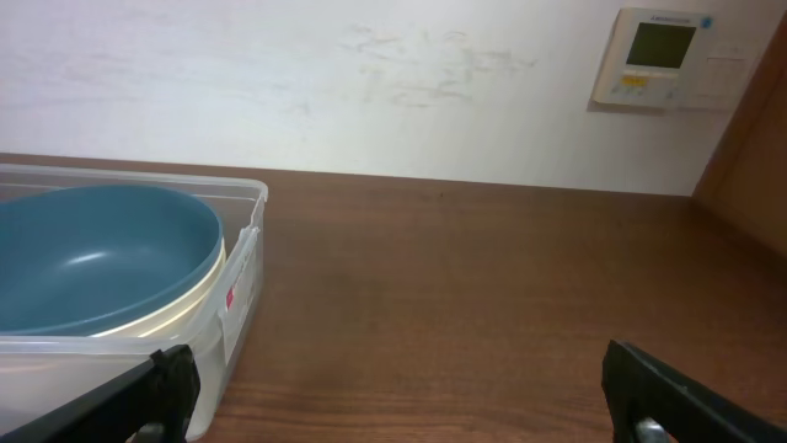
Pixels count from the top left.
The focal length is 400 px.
To grasp the container @ 53,367, the jaws have to slide left.
To be level with the container @ 53,367, the gripper must still advance 7 cm.
Viewed through the wrist-mounted camera, the container @ 53,367 is displaced vertically from the gripper's boresight by 7 cm down.
